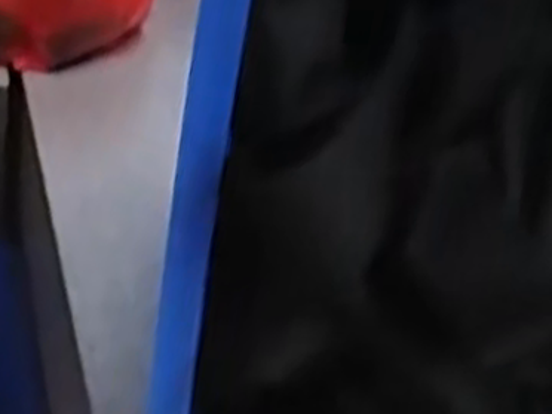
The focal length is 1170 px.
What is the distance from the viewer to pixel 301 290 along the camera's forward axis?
42.7 centimetres

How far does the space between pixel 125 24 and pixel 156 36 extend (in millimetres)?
50

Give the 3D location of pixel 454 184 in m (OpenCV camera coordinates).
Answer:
(0.060, -0.008, 0.400)

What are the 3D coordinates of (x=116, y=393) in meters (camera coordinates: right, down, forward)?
(-0.082, 0.096, 0.601)

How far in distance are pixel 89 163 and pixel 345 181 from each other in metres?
0.455

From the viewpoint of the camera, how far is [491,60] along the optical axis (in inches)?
15.84

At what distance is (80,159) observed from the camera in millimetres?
806

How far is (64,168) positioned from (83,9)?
0.171 m

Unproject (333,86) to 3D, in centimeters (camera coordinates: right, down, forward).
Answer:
(2.0, -4.2, 41.3)

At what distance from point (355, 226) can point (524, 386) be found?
0.330 feet

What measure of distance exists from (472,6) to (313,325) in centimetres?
12.8

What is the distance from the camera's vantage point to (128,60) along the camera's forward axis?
0.927 m

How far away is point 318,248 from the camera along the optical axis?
40.6cm

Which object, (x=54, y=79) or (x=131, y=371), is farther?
(x=54, y=79)

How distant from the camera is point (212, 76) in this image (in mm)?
431

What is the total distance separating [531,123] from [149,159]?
0.442 meters

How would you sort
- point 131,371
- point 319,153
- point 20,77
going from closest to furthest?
point 319,153 < point 131,371 < point 20,77

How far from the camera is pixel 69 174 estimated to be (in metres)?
0.792

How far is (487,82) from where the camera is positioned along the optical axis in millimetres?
402

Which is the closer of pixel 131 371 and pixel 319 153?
pixel 319 153

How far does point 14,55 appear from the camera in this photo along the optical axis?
0.887m

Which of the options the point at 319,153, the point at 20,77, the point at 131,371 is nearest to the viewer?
the point at 319,153

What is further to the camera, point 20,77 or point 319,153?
point 20,77
